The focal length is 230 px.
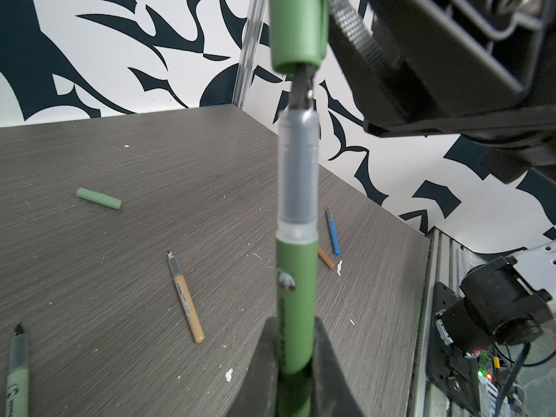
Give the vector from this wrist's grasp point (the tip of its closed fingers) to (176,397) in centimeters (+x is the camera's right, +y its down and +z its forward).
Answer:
(-10.2, 12.2, 14.1)

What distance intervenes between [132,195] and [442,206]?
2.291ft

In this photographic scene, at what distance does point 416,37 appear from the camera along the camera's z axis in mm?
61

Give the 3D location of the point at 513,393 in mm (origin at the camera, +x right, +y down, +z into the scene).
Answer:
(354, 260, 338)

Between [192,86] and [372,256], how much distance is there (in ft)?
2.09

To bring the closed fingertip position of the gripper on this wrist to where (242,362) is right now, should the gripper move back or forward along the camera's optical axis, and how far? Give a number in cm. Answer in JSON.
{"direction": "forward", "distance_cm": 17.6}

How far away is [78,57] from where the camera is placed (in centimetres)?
45.6

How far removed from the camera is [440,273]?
48.7cm

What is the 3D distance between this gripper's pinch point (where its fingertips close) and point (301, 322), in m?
0.04

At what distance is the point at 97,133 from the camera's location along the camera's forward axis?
1.540 feet

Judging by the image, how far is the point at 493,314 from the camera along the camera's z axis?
0.29m

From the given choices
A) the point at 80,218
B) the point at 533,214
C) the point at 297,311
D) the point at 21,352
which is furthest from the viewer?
the point at 533,214

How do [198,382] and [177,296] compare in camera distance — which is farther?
[177,296]

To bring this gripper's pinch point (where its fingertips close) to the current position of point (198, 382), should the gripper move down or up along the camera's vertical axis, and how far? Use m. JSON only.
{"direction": "down", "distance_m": 0.118}

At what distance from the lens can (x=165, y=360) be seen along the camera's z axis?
0.25 metres

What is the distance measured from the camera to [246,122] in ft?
2.36

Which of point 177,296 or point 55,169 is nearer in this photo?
point 177,296

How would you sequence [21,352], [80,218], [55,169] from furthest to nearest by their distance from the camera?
[55,169] > [80,218] > [21,352]

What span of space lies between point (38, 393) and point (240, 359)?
170 millimetres

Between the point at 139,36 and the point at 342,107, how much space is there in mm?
509

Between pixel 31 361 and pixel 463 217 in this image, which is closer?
pixel 31 361

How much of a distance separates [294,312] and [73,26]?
2.021ft

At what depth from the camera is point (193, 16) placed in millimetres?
569

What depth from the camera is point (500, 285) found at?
290 millimetres

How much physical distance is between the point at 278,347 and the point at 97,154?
0.50 metres

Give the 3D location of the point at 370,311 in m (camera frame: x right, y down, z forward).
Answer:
(0.150, 0.154, 0.372)

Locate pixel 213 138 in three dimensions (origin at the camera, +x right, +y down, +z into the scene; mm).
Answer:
(-160, -167, 594)
